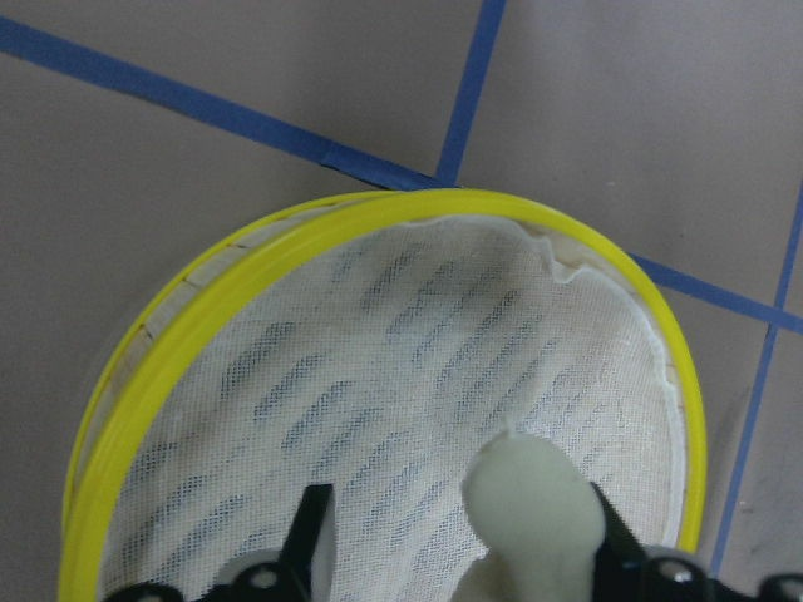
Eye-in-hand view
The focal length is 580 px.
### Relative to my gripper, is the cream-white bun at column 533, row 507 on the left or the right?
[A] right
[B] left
A

